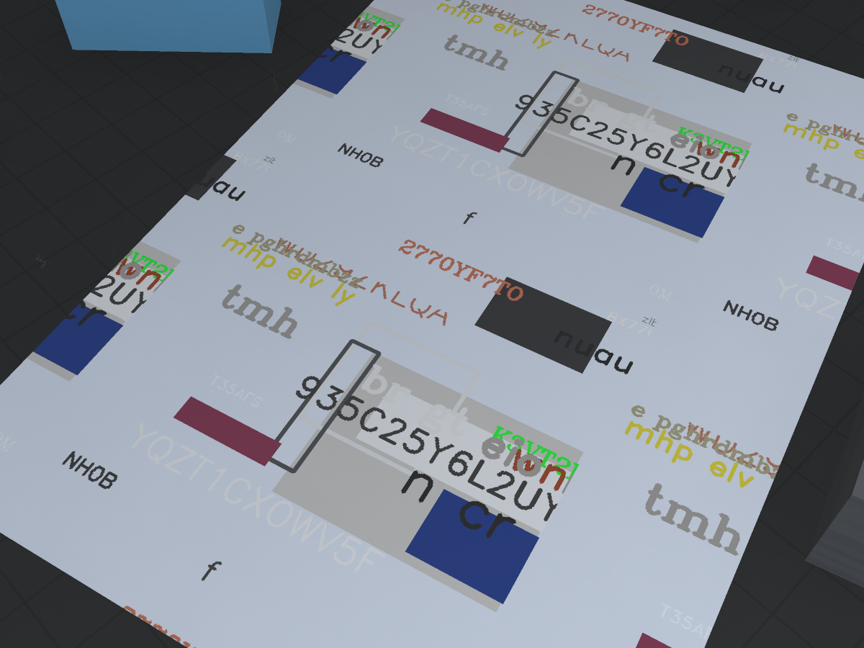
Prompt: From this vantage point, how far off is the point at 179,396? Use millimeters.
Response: 301mm.

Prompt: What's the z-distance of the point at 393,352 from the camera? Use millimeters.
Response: 310mm.

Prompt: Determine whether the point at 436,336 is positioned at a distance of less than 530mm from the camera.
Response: Yes.

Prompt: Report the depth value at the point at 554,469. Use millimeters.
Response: 286mm.

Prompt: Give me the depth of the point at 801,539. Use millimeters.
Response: 274mm.

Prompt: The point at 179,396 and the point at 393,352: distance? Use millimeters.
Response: 65mm.

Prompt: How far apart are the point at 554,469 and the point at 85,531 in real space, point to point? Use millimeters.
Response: 129mm.

